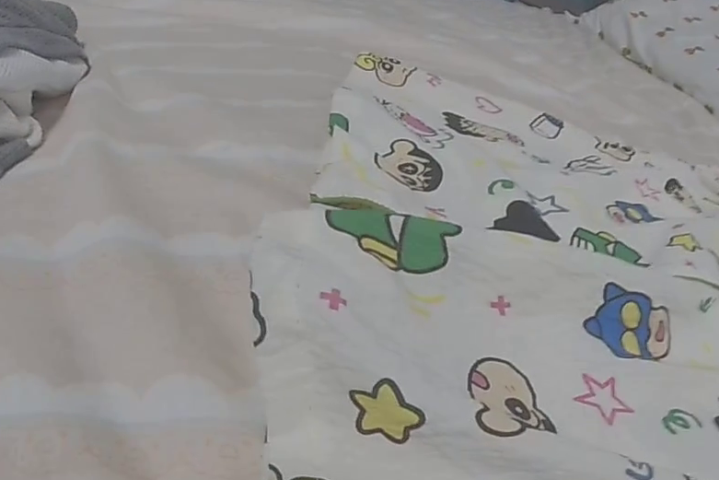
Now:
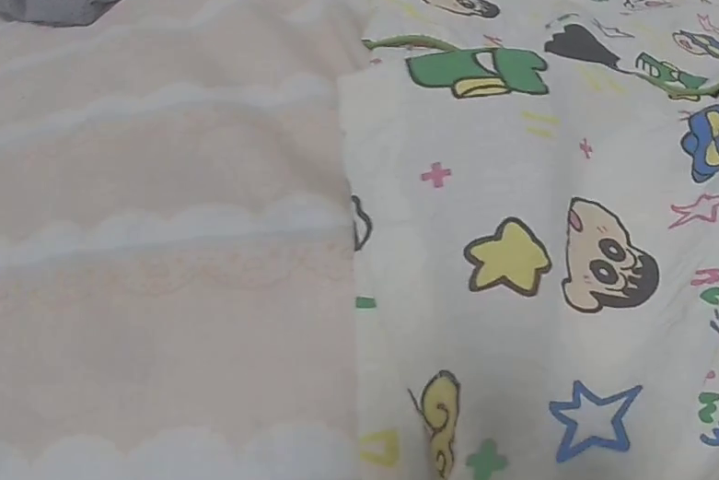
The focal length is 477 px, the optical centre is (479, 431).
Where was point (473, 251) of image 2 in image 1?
moved
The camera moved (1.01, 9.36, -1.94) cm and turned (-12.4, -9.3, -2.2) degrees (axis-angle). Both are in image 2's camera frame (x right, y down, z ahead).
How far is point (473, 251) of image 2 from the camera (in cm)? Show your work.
Match in image 1: it moved, so can't triangulate
Depth ≈ 12.5 cm
